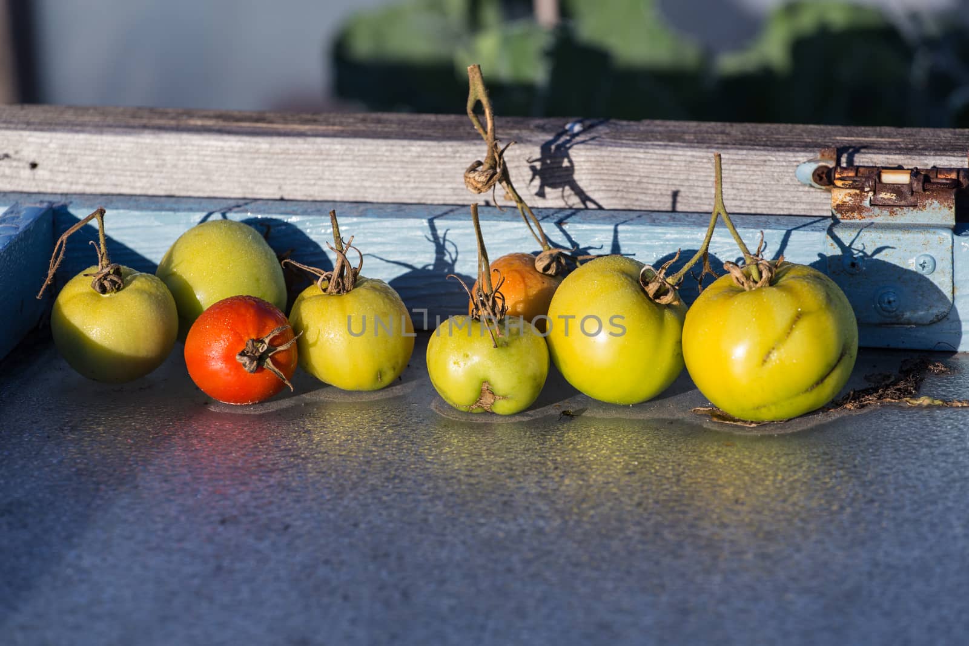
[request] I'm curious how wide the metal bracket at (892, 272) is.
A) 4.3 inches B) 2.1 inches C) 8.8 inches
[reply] B) 2.1 inches
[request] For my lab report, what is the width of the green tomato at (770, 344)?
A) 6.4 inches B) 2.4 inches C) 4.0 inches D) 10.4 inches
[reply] B) 2.4 inches
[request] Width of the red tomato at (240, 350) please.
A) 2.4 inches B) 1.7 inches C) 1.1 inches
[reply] B) 1.7 inches
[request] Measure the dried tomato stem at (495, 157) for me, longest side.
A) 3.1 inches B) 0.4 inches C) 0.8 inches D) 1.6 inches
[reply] A) 3.1 inches
